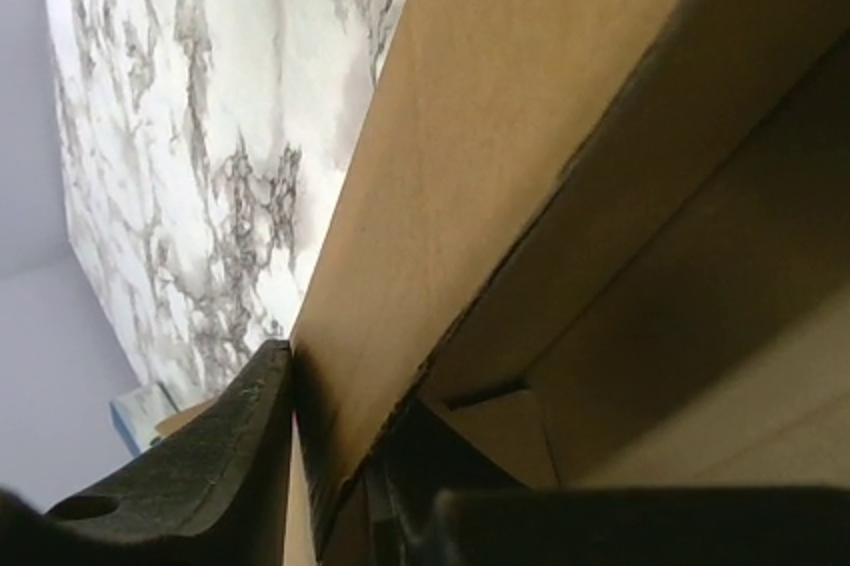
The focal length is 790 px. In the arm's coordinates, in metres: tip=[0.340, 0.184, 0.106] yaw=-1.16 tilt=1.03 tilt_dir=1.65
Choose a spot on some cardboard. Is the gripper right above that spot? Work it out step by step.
Cardboard: at (569, 85)
Going straight down, the gripper lands at: (610, 241)
Gap right in the picture ~ 0.058 m, ignoring height (the point only appears left of the landing spot because of the viewpoint)
Gap up in the picture ~ 0.075 m
Picture right, in the arm's axes = (cos(yaw), sin(yaw)) = (cos(-1.16), sin(-1.16)) = (0.399, -0.917)
Picture up, in the arm's axes = (-sin(yaw), cos(yaw)) = (0.917, 0.399)
Move = gap right * picture right + gap up * picture up = 0.058 * (0.399, -0.917) + 0.075 * (0.917, 0.399) = (0.092, -0.023) m
Target = tip + move = (0.340, 0.184) + (0.092, -0.023) = (0.432, 0.161) m
Distance to move = sqrt(0.092**2 + (-0.023)**2) = 0.095 m
Lined up (within 0.02 m)? 0.095 >= 0.02, so no
